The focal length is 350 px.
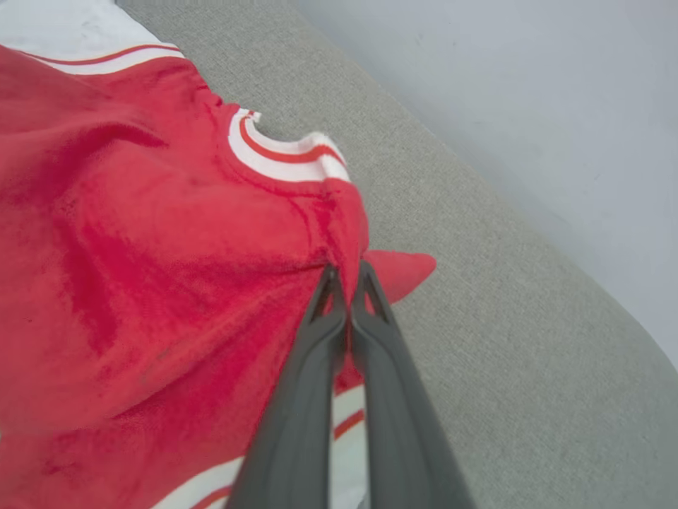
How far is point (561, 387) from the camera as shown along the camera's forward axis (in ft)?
0.867

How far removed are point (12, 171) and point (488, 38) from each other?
1.421 ft

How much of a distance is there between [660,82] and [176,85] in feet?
1.393

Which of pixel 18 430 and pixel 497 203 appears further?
pixel 497 203

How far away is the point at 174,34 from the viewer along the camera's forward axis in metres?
0.247

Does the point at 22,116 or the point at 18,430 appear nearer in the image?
the point at 18,430

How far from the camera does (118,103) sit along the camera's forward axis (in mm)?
211

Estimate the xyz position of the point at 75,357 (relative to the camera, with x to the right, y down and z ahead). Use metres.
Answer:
(-0.121, 0.047, 0.156)

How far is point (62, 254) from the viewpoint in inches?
6.59

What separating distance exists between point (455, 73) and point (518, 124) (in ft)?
0.332

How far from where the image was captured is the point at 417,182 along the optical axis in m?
0.279

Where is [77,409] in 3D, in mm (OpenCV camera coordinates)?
(-115, 68, 149)

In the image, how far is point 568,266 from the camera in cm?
31.9

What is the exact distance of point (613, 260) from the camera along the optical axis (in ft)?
1.572

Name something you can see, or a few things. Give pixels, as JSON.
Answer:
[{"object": "collar", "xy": [290, 151]}]

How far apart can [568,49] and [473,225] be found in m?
0.224

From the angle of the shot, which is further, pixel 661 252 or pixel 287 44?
pixel 661 252

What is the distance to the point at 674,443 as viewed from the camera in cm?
29.8
